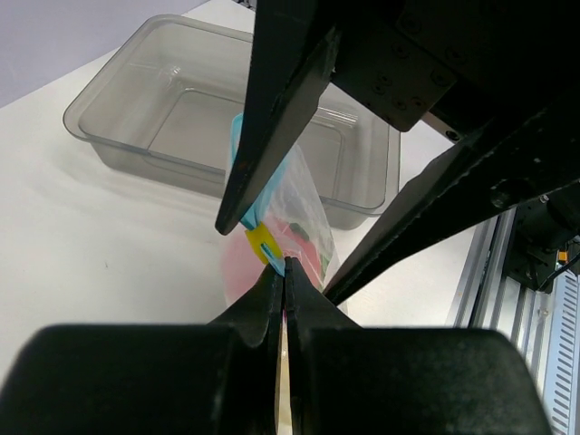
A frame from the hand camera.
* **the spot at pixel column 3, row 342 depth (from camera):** 355 mm
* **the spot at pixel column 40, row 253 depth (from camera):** 412 mm
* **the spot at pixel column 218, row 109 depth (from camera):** 599 mm
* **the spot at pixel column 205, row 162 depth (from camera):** 530 mm
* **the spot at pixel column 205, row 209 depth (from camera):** 487 mm
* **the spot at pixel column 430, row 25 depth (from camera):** 95 mm
